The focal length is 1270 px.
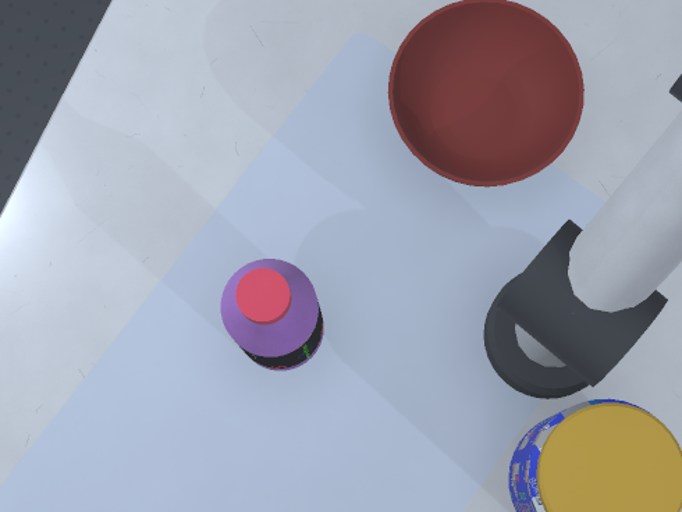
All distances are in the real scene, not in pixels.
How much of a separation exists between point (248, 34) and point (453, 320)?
0.241m

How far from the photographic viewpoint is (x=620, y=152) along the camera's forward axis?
850 millimetres

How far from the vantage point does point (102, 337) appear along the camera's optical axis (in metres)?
0.836

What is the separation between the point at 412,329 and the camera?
0.831 meters

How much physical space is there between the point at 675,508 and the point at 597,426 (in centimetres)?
6.0

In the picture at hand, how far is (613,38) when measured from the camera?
866 mm

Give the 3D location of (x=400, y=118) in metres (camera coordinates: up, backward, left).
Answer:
(0.088, -0.822, -0.038)

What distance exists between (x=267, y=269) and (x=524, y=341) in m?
0.171

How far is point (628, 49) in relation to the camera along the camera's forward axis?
0.864 m

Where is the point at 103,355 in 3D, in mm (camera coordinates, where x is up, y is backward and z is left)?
(-65, -833, 155)

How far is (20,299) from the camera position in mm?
842

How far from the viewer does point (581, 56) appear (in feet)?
2.834

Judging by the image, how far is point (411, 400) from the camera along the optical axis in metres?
0.822
